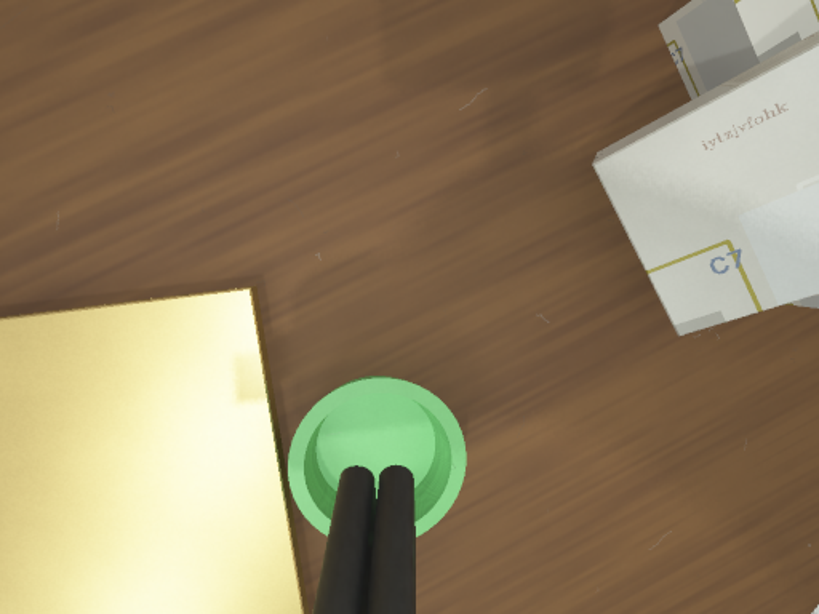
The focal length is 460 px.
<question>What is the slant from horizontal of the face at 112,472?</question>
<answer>approximately 0°</answer>
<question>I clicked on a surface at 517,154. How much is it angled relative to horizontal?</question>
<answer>approximately 0°</answer>
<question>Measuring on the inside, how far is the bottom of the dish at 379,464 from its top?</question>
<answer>approximately 0.012 metres</answer>
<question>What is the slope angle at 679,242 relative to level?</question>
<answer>approximately 36°</answer>
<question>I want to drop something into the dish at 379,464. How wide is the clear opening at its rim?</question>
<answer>approximately 0.043 metres</answer>
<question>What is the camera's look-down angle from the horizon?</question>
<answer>approximately 80°</answer>
